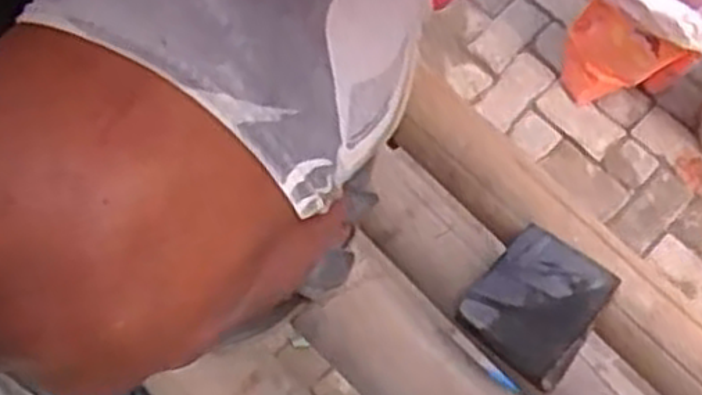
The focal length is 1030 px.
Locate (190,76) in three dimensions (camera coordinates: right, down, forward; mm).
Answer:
(-53, -40, 338)

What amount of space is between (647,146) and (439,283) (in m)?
1.704

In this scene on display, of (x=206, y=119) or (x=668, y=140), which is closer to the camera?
(x=206, y=119)

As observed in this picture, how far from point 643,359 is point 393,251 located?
0.182 metres

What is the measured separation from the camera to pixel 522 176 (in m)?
0.712

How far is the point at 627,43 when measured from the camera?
2090mm

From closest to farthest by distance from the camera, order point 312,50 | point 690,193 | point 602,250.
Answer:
point 312,50, point 602,250, point 690,193

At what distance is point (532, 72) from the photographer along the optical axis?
2349mm

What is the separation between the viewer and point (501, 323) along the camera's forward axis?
64.6 cm

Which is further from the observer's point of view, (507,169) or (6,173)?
(507,169)

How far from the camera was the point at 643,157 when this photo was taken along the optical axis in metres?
2.296

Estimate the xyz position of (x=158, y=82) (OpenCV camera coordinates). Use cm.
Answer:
(-6.2, -3.7, 33.2)

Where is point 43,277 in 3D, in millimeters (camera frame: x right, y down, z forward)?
(-92, 24, 305)

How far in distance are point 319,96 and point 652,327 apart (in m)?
0.381

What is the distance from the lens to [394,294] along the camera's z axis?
683 mm

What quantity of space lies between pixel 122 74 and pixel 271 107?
0.180 ft

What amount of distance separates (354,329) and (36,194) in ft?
1.300

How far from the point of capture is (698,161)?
227.5 centimetres

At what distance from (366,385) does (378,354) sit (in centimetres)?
2.6

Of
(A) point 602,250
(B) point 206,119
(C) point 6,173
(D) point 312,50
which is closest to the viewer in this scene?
(C) point 6,173

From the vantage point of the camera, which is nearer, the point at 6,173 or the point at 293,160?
the point at 6,173

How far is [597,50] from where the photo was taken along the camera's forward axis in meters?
2.177

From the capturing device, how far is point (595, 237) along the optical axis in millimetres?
693
